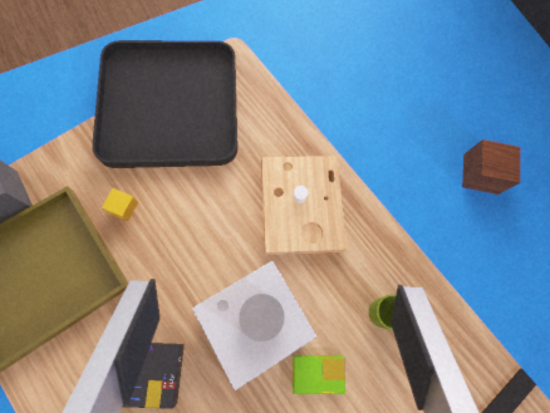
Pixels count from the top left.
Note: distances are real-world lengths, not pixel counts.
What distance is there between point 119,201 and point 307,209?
around 20 centimeters
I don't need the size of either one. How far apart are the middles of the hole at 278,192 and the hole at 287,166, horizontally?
around 3 centimeters
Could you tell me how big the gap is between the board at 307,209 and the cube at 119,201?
around 14 centimeters
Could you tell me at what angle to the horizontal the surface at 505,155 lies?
around 0°
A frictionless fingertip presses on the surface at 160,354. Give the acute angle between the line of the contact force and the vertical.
around 0°
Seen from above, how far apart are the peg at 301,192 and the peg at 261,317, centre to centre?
around 13 centimeters
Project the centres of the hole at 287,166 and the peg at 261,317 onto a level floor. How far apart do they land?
around 17 centimeters
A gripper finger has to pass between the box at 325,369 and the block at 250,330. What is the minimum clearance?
around 1 centimeter
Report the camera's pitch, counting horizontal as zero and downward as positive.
around 74°
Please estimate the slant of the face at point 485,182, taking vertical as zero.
around 1°
